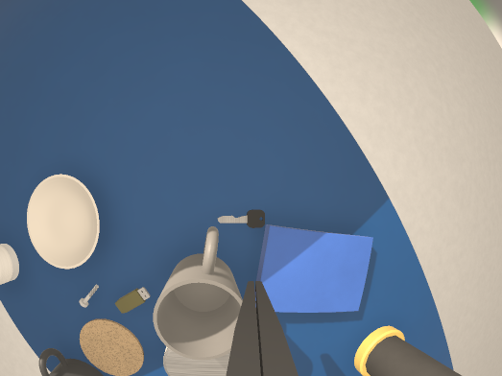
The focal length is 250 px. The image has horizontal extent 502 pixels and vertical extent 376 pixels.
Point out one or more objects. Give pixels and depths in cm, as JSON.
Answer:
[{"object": "bowl", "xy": [62, 221], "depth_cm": 23.7}, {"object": "mug", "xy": [198, 306], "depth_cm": 26.0}, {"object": "coaster", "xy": [112, 347], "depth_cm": 23.4}, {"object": "plug", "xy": [132, 299], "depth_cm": 24.1}, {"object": "can", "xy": [196, 371], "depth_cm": 22.3}, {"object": "bolt", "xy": [88, 296], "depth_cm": 23.2}]

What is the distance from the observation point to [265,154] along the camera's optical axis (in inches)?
11.43

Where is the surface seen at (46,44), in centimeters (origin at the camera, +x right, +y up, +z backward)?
(-32.1, 22.4, -24.5)

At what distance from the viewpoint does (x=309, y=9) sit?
3.785 ft

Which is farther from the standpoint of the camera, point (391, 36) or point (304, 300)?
point (391, 36)

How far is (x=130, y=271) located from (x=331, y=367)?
311 mm

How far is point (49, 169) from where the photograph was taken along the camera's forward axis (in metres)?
0.241

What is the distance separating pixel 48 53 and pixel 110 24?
0.360 feet

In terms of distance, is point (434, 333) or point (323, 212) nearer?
point (323, 212)

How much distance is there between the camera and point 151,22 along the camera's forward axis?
0.278m

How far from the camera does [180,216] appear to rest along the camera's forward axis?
268 mm

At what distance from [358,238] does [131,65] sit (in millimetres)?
365

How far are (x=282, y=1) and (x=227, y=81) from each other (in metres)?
1.274

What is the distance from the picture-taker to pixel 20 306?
0.214 m

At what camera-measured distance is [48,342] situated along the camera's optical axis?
21.8cm

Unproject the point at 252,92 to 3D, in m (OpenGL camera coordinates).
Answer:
(0.002, 0.120, -0.294)

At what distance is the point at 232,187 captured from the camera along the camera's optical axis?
0.281 metres

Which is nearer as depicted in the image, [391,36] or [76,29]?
[76,29]
